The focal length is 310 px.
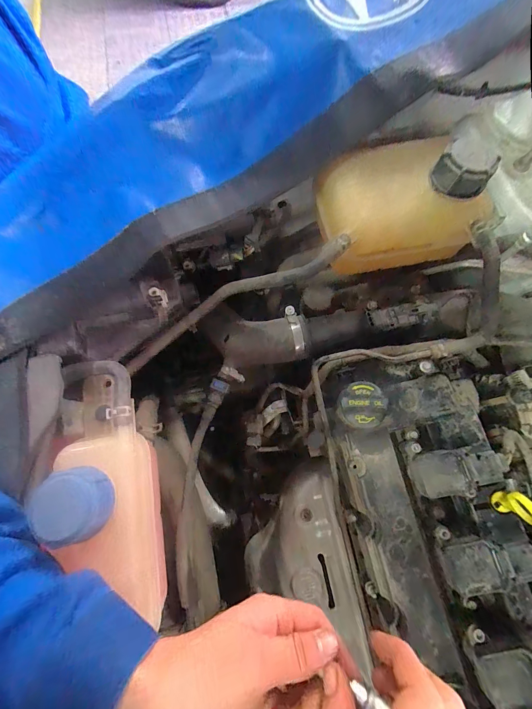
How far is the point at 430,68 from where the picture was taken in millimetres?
319

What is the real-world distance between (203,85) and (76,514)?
0.434m

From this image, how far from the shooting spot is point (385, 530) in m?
0.333

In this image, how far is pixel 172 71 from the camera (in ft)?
1.101

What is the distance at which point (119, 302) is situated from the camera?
13.28 inches

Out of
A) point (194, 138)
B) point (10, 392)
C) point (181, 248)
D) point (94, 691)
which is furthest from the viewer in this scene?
point (181, 248)

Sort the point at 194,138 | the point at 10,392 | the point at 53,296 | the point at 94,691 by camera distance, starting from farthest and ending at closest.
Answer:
the point at 194,138, the point at 53,296, the point at 10,392, the point at 94,691

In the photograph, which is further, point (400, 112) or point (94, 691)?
point (400, 112)

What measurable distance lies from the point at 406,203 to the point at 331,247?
108 millimetres

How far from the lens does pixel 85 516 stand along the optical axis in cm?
22.8

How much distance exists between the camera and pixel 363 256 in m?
0.383

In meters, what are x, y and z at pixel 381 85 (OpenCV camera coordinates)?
(0.119, -0.278, 0.317)

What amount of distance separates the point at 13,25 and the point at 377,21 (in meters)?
0.508

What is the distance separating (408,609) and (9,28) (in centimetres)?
90.4

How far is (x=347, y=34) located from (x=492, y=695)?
634 millimetres

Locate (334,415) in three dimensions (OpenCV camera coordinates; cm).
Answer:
(8.9, 8.0, 39.9)

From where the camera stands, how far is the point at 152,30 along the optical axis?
1.732 meters

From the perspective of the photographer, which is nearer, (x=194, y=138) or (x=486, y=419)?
(x=194, y=138)

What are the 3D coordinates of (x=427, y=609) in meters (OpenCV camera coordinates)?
(0.165, 0.260, 0.312)

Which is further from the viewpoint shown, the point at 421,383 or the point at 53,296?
the point at 421,383

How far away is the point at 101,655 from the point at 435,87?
573 millimetres

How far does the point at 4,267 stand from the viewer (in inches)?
24.96

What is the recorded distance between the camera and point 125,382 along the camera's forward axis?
0.301m
